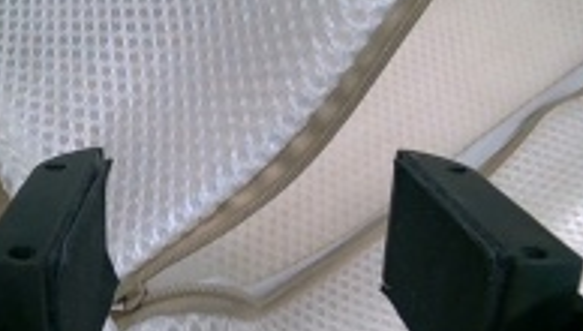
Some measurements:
### which is nearer, the surface at x=25, y=76 or the surface at x=560, y=4
the surface at x=25, y=76

### which is nearer, the surface at x=305, y=263 or the surface at x=509, y=112
the surface at x=305, y=263

### which is nearer, the surface at x=518, y=46 or the surface at x=85, y=28
the surface at x=85, y=28

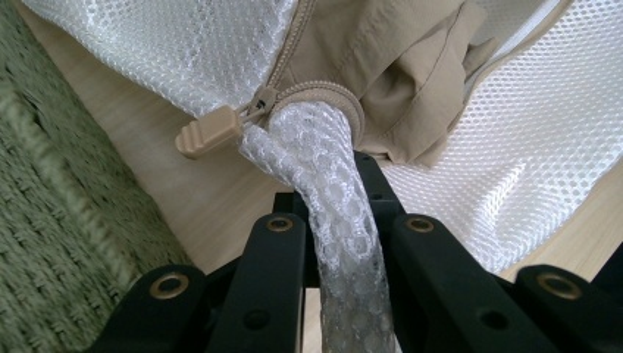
### which is nearer, the surface at x=579, y=146 or the surface at x=284, y=169
the surface at x=284, y=169

### which is nearer, the surface at x=37, y=34 or the surface at x=622, y=219
the surface at x=37, y=34

### which is nearer, the surface at x=497, y=172 or the surface at x=491, y=63
the surface at x=497, y=172

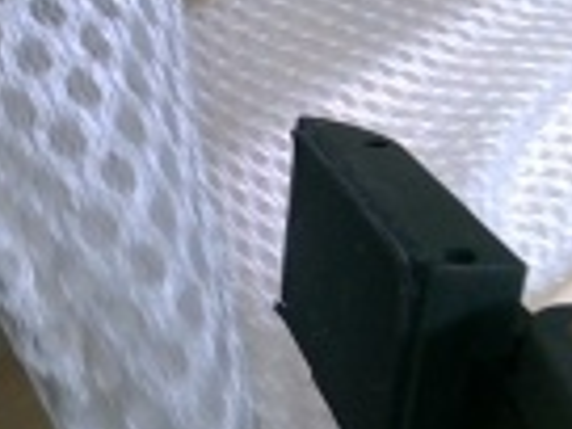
### which is nearer, the surface at x=279, y=149 or the surface at x=98, y=48
the surface at x=98, y=48

